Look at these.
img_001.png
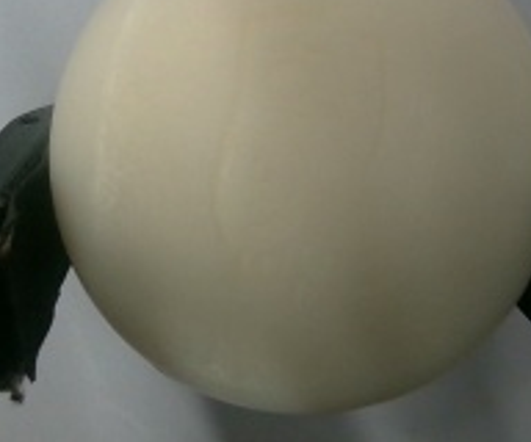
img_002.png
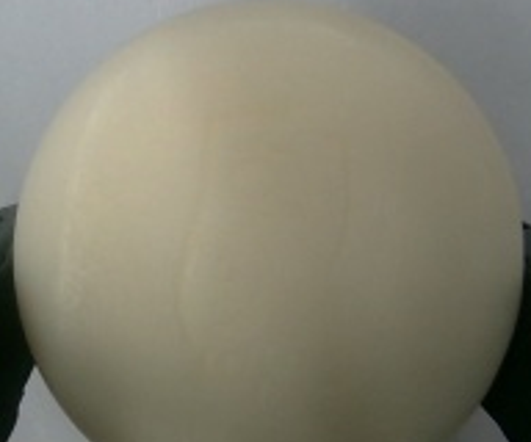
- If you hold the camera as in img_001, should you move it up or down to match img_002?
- Up
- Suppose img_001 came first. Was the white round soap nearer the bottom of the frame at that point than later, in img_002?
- No
